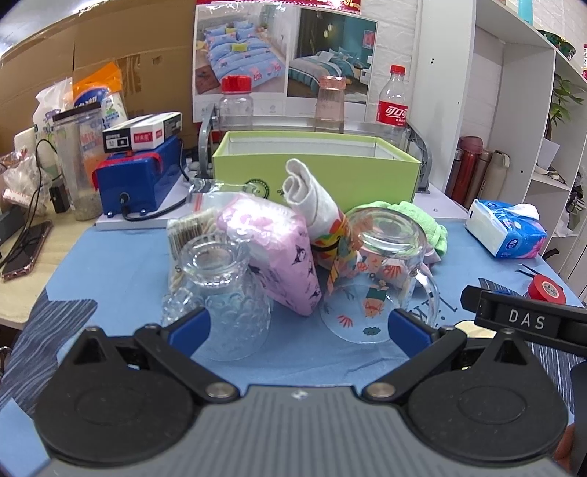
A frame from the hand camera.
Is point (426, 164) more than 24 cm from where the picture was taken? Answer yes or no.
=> Yes
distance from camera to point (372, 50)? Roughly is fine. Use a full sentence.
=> Point (372, 50) lies at roughly 50 cm from the camera.
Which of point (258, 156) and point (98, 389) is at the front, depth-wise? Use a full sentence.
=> Of the two, point (258, 156) and point (98, 389), the one nearest the camera is point (98, 389).
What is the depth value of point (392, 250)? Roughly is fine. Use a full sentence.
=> The scene depth at point (392, 250) is 18 cm.
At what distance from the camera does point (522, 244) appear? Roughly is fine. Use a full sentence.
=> Relative to the camera, point (522, 244) sits at a depth of 32 cm.
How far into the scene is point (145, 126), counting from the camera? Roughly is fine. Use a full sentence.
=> In this image, the depth of point (145, 126) is roughly 34 cm.
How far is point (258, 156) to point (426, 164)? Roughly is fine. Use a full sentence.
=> Measured point to point, point (258, 156) and point (426, 164) are 32 cm apart.
